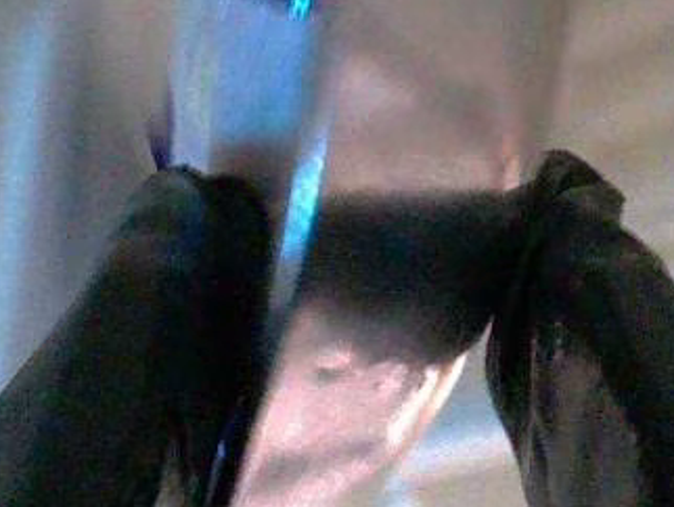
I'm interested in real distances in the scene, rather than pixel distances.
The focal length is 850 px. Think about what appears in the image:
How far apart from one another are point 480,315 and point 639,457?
0.03 metres

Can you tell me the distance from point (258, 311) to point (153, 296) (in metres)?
0.01

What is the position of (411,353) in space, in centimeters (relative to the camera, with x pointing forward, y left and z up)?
(8.3, -0.7, -1.0)

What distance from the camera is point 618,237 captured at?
2.99 inches

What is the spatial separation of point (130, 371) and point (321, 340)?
0.02 meters

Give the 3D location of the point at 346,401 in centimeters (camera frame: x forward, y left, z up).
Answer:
(8.3, -0.1, -1.4)

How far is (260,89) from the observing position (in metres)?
0.08

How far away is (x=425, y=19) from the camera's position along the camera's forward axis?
7.5 centimetres

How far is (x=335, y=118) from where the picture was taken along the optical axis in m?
0.07

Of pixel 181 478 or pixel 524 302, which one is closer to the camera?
pixel 181 478

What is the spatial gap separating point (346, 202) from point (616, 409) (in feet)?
0.09

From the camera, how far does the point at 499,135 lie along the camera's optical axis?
0.258ft

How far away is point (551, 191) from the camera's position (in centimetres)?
8.3

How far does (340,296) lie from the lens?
75mm

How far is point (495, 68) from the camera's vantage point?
0.08 meters

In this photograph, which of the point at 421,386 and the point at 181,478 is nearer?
the point at 181,478

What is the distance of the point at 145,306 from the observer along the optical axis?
6.6cm

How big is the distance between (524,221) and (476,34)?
1.8cm

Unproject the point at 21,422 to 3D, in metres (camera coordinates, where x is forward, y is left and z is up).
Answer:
(0.061, 0.023, -0.012)
